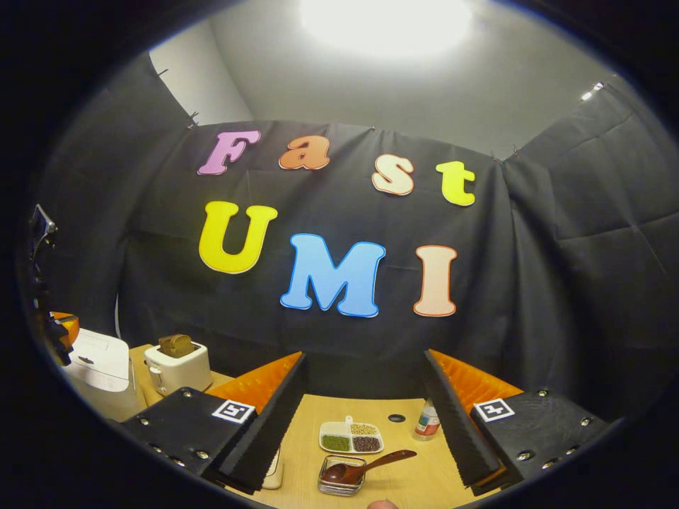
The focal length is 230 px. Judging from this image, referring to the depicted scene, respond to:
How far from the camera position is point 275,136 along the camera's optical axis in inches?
39.76

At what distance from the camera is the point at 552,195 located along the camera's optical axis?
1.866ft

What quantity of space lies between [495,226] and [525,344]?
590 millimetres

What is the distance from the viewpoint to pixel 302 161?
951 millimetres

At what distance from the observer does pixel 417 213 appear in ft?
2.934

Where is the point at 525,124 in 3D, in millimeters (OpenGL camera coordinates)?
(1604, 1360, -1153)

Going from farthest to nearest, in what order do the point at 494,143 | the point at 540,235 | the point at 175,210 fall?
the point at 494,143 → the point at 175,210 → the point at 540,235

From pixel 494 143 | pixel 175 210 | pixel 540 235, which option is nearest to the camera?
pixel 540 235

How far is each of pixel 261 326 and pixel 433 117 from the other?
2.308 meters

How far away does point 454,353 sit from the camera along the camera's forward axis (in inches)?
29.02

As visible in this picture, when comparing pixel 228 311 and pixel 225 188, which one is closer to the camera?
pixel 228 311

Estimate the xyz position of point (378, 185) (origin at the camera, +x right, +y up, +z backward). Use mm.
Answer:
(161, 339, -928)

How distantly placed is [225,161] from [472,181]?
125.8cm

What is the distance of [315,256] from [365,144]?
2.228 ft

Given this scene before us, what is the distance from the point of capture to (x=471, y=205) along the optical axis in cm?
90.4

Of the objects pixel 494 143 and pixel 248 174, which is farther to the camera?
pixel 494 143

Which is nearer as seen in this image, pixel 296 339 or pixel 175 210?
pixel 296 339

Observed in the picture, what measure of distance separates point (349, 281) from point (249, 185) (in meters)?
0.650

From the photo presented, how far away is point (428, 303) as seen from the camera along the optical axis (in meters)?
0.791

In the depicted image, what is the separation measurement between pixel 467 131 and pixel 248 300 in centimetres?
234.2

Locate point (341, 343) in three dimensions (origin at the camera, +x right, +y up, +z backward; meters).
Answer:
(0.003, -0.367, -0.764)

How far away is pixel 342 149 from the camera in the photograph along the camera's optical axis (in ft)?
3.214

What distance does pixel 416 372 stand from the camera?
72.4 cm
